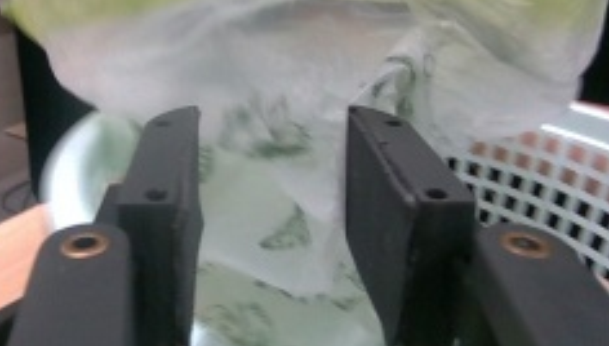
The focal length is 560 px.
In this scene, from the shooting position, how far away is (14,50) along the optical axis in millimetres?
1806

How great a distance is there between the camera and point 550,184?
326 millimetres

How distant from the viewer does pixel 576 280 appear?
0.070 m

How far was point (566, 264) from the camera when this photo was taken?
0.072 m

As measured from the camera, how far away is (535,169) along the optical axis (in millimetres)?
331

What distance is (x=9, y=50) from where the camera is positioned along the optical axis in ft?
5.878

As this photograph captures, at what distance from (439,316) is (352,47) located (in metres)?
0.092

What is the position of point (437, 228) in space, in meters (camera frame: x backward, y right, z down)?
(-0.080, 0.017, 0.007)

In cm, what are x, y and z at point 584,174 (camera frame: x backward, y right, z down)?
(-31.3, 14.2, -0.1)

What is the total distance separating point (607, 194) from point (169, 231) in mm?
285

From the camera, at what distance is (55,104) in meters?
1.584

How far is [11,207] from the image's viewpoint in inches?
73.72

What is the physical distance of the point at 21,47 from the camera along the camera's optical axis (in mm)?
1437

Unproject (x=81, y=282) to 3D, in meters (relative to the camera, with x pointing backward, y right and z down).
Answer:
(-0.061, -0.025, 0.012)
